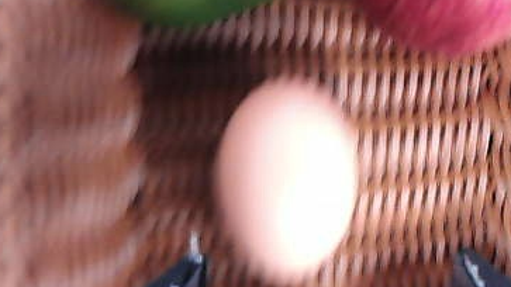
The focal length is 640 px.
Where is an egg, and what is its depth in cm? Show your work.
Pixel: (285, 161)
Edges: (286, 79), (286, 282)
Apparent size = 282 - 79 = 203 px
Physical size ≈ 6.3 cm
Distance = focal length · physical size / apparent size = 640 · 6.3 / 203 = 19.9 cm
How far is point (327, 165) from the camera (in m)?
0.19
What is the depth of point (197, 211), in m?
0.22
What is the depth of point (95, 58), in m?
0.20
